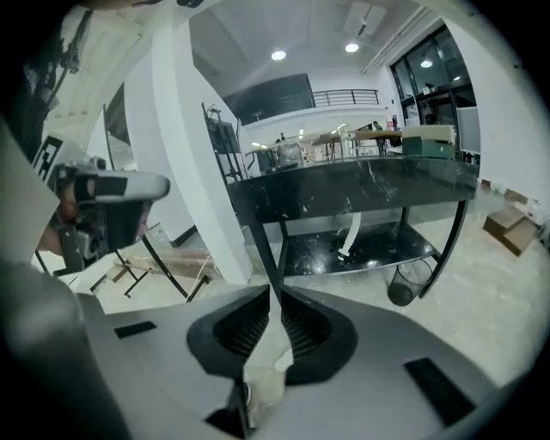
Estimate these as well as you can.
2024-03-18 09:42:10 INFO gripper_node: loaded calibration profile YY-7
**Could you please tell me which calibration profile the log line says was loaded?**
The log line says calibration profile YY-7 was loaded.

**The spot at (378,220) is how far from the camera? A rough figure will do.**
864 millimeters.

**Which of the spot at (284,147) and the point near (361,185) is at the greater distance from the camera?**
The spot at (284,147).

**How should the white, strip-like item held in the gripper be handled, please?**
Grip it gently and move slowly.

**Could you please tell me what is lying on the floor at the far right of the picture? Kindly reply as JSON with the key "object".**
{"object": "cardboard box"}

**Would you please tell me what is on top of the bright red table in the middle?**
The table is black, not red.

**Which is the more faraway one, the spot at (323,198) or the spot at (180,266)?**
The spot at (180,266).

